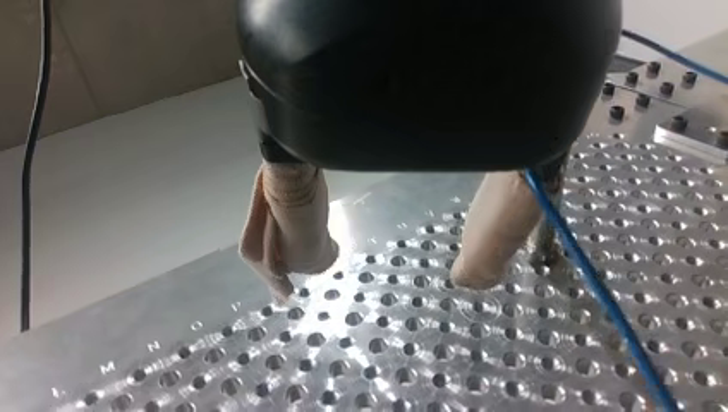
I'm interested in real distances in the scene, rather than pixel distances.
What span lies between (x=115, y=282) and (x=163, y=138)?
0.827 meters

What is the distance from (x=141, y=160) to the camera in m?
1.916

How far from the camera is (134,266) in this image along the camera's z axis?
1.436 m

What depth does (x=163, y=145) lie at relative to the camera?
2002mm

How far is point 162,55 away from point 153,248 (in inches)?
46.10

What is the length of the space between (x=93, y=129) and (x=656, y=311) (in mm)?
2375

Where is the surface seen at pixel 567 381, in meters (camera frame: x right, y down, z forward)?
(0.077, 0.063, 0.205)

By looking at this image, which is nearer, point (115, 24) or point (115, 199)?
point (115, 199)

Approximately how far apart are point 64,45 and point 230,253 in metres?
2.247

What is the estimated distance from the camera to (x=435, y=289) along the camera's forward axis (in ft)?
0.827

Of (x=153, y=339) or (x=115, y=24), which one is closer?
(x=153, y=339)

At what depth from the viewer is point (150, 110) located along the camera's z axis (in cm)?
228.3

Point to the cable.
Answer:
[598,287]

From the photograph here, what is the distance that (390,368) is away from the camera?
0.218m

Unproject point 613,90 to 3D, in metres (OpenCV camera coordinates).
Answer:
(0.189, -0.103, 0.407)

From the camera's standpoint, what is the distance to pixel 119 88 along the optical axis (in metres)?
2.256

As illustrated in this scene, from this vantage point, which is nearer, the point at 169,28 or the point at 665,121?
the point at 665,121

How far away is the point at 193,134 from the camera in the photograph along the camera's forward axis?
2054mm
